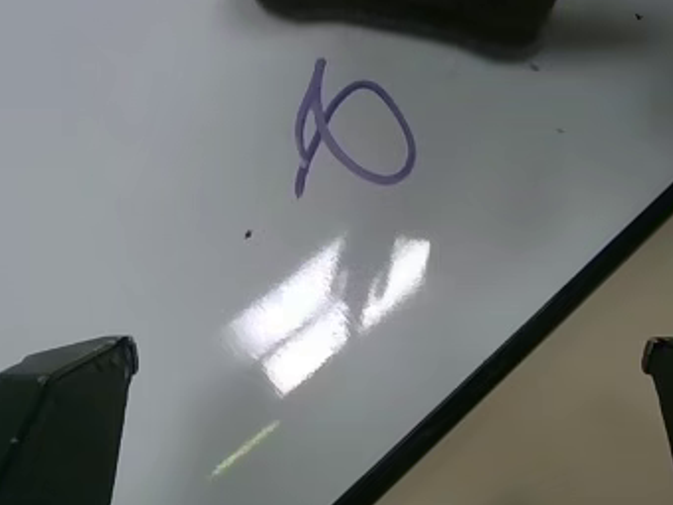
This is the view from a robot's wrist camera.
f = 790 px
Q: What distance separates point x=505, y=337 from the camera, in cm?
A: 15 cm
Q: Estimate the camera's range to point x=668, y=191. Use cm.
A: 17 cm
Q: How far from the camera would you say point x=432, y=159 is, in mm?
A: 166 mm
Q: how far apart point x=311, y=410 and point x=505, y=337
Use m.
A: 0.04 m
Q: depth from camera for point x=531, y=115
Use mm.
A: 174 mm
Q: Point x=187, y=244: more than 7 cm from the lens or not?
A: yes
